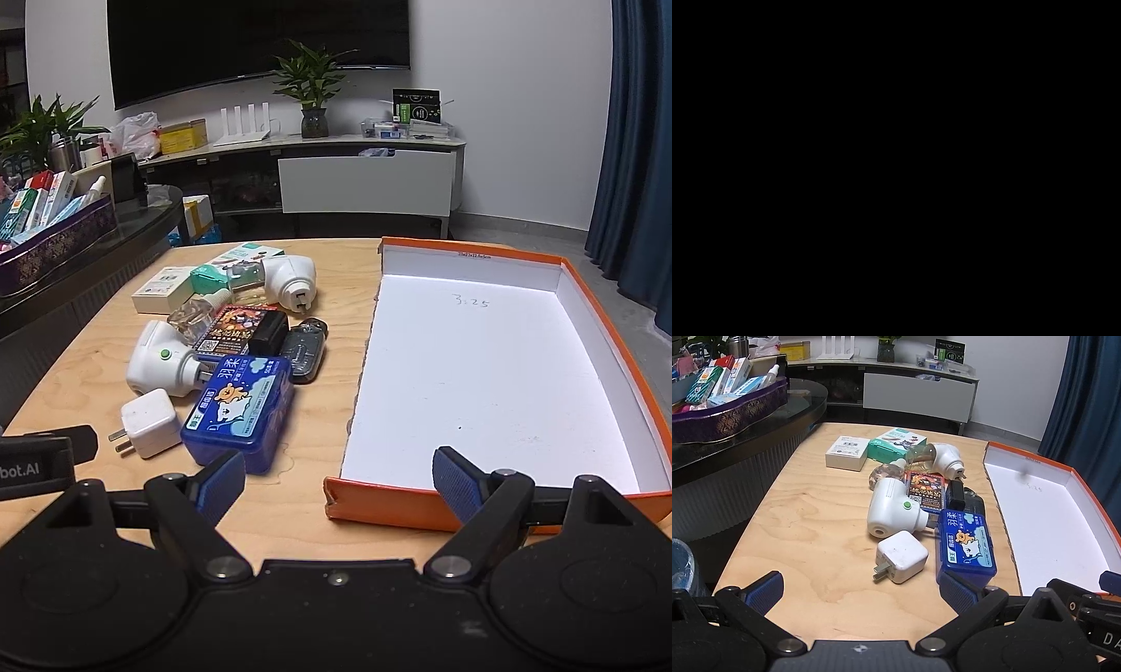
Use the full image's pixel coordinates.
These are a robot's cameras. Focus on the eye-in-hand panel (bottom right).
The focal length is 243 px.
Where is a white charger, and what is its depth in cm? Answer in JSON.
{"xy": [902, 557], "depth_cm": 22.4}
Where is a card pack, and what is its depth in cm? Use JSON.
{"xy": [924, 490], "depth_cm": 31.8}
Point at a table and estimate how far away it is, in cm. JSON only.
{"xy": [804, 504], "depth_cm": 31.8}
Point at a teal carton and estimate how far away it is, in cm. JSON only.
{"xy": [896, 443], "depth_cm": 39.5}
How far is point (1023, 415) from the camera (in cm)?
142.5
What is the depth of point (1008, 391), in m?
1.331
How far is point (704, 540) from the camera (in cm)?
45.2
